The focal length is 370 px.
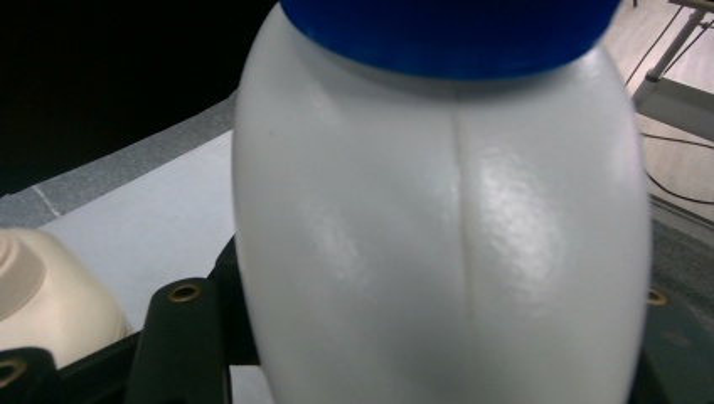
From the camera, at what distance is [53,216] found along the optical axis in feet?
3.95

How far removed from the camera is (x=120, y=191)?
16.80 inches

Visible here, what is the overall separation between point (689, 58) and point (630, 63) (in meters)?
0.54

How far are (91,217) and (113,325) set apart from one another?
30.8 cm

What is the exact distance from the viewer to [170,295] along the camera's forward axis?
7.6 centimetres

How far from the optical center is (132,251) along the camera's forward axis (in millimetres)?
373

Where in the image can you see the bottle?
(438, 228)

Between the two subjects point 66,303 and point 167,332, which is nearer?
point 167,332

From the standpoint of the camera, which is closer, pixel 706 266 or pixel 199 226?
pixel 199 226

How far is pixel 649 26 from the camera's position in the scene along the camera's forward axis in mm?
2375

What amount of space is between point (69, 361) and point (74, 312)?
0.02 meters

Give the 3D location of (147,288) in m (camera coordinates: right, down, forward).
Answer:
(-0.199, 0.083, 0.346)

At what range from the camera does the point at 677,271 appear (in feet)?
3.82

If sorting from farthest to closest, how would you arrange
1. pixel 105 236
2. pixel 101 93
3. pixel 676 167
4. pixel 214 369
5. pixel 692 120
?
pixel 676 167
pixel 692 120
pixel 101 93
pixel 105 236
pixel 214 369

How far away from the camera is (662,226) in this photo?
1.29 m

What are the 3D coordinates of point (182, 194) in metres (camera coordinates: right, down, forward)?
(-0.204, -0.008, 0.430)

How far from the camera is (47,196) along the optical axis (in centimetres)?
125.4

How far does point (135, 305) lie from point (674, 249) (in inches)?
61.02
